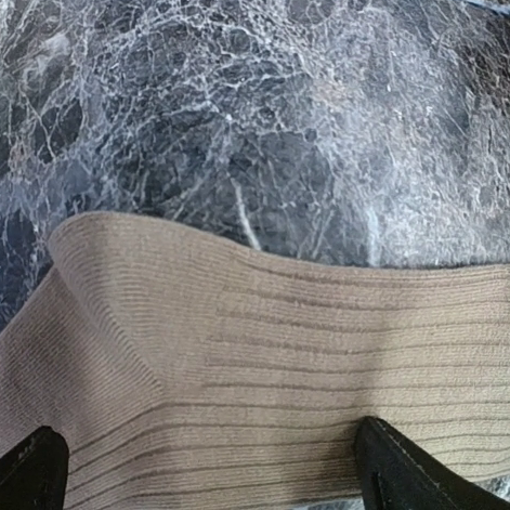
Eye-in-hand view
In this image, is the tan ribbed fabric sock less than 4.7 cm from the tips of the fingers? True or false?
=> True.
